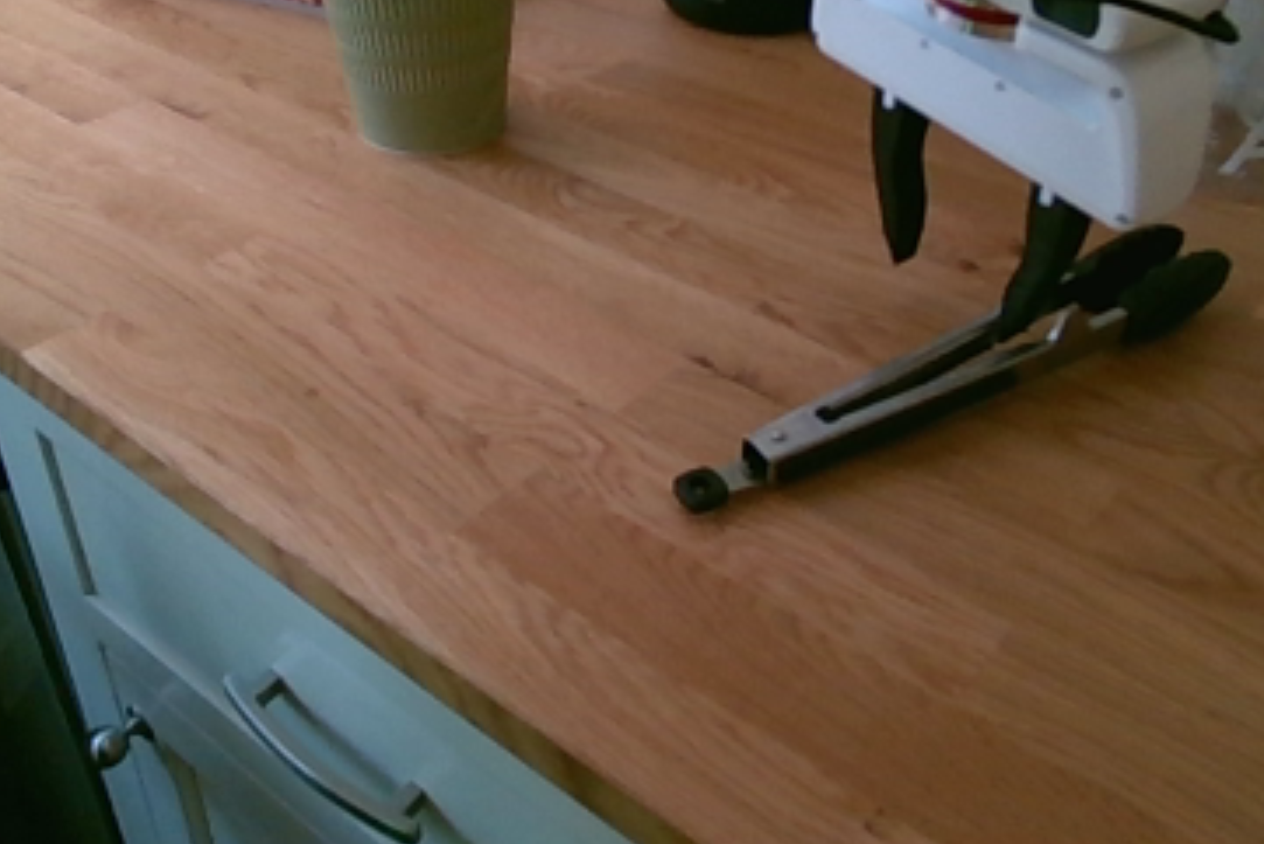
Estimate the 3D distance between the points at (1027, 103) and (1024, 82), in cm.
0.9
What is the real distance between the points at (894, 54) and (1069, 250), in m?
0.116
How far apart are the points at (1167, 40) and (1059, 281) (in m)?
0.134
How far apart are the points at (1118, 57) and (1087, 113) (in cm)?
3.6
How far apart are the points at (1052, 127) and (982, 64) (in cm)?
4.3
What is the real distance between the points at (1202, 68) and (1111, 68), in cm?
4.0
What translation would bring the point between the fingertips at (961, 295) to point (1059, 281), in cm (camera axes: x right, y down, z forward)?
3.1, -0.8, -5.8
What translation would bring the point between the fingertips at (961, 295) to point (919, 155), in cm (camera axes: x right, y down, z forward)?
-2.1, -6.8, -0.5
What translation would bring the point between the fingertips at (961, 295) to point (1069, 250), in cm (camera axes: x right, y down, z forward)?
3.1, -2.2, -7.3
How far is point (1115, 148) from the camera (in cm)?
52.4
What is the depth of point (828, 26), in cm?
65.2
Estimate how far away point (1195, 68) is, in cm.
51.3
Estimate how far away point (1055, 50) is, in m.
0.521
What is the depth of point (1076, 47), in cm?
51.3
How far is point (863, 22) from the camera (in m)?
0.629
